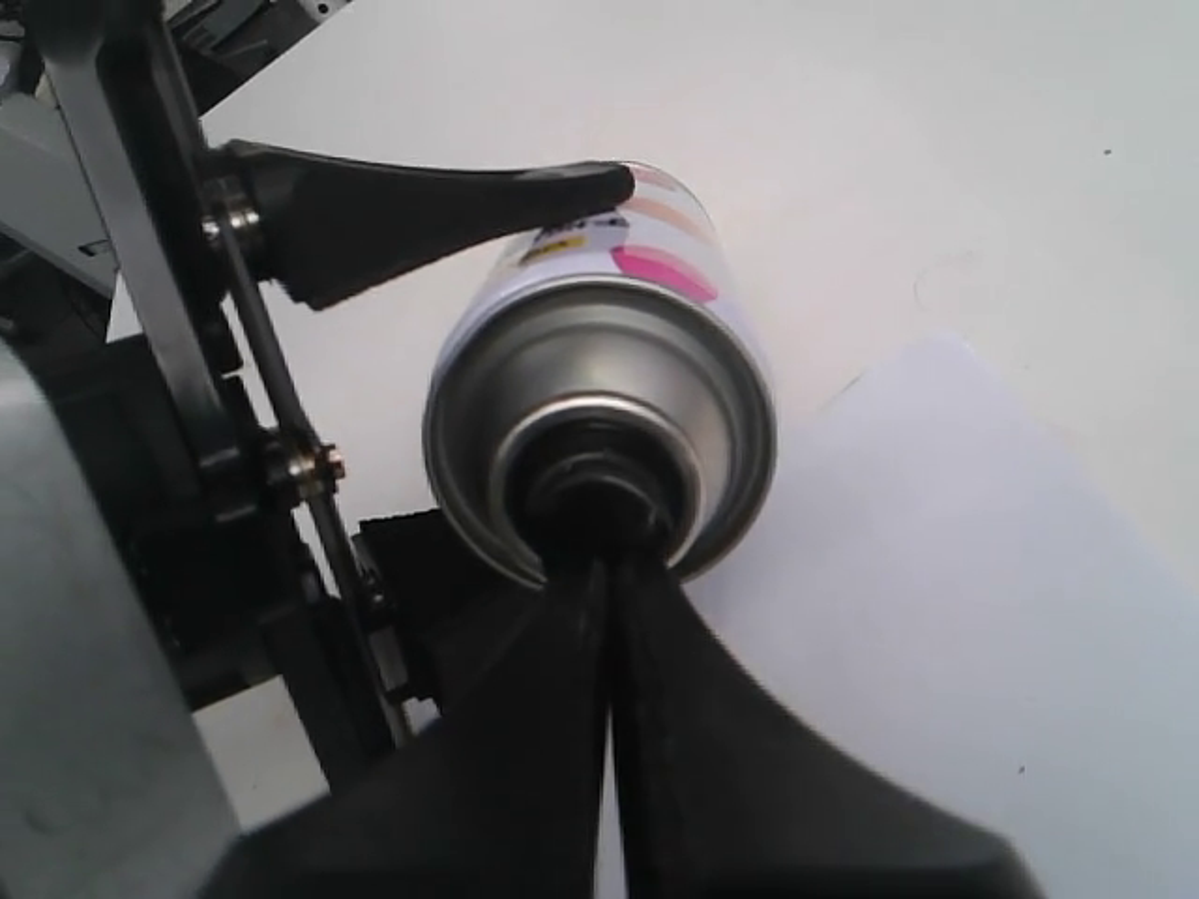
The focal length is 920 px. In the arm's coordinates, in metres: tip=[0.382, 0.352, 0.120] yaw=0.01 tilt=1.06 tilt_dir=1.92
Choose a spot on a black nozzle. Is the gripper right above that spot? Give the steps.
Black nozzle: at (598, 491)
Going straight down, the gripper lands at: (893, 848)
Gap right in the image: about 0.001 m
Gap up in the image: about 0.024 m
Image right, in the arm's axes = (cos(yaw), sin(yaw)) = (cos(0.01), sin(0.01)) = (1.000, 0.010)
Image up, in the arm's axes = (-sin(yaw), cos(yaw)) = (-0.010, 1.000)
Move = gap right * image right + gap up * image up = 0.001 * (1.000, 0.010) + 0.024 * (-0.010, 1.000) = (0.001, 0.024) m
Goal = tip + move = (0.382, 0.352) + (0.001, 0.024) = (0.383, 0.376) m
Distance to move = sqrt(0.001^2 + 0.024^2) = 0.024 m
Lined up (within 0.02 m)? 0.024 >= 0.02, so no
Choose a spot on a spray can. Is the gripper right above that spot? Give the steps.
Spray can: at (619, 358)
Going straight down, the gripper lands at: (893, 848)
Gap right in the image: about 0.005 m, ignoring height (the point only appears left of the landing spot because of the viewpoint)
Gap up in the image: about 0.045 m
Image right, in the arm's axes = (cos(yaw), sin(yaw)) = (cos(0.01), sin(0.01)) = (1.000, 0.010)
Image up, in the arm's axes = (-sin(yaw), cos(yaw)) = (-0.010, 1.000)
Move = gap right * image right + gap up * image up = 0.005 * (1.000, 0.010) + 0.045 * (-0.010, 1.000) = (0.005, 0.045) m
Goal = tip + move = (0.382, 0.352) + (0.005, 0.045) = (0.387, 0.397) m
Distance to move = sqrt(0.005^2 + 0.045^2) = 0.045 m
Lined up (within 0.02 m)? 0.045 >= 0.02, so no
